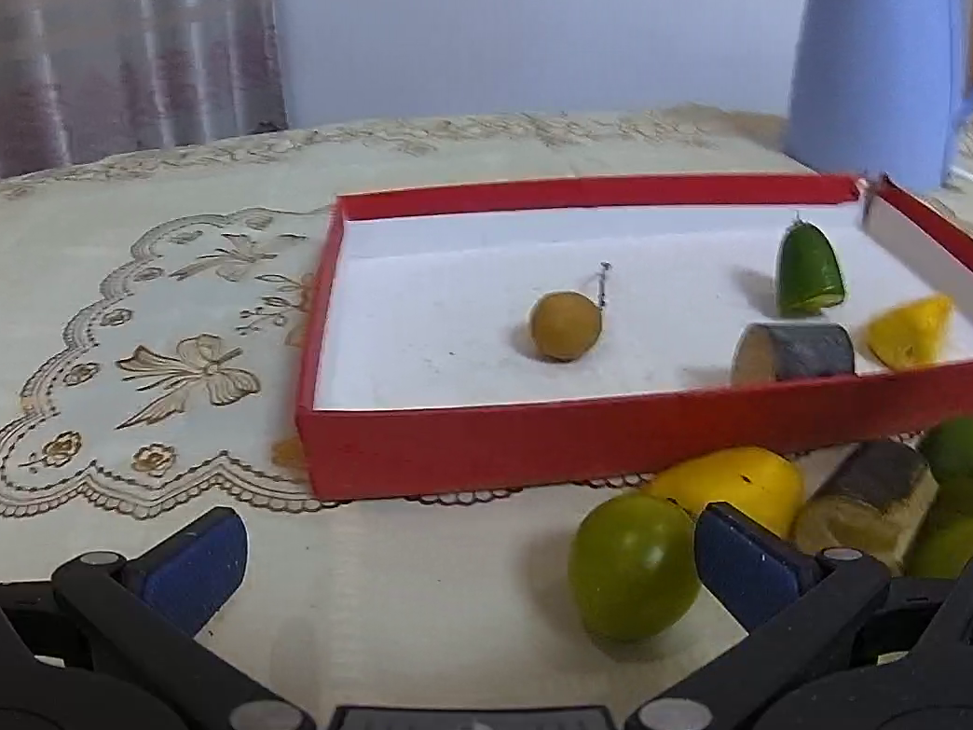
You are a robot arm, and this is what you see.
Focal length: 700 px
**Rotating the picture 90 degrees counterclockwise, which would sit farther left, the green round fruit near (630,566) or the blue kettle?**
The blue kettle

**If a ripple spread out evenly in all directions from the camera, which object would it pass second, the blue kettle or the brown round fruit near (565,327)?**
The blue kettle

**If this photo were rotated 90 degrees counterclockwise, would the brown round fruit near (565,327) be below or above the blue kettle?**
Below

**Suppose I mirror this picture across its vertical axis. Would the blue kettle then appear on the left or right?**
Left

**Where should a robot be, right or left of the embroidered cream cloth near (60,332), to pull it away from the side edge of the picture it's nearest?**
Right

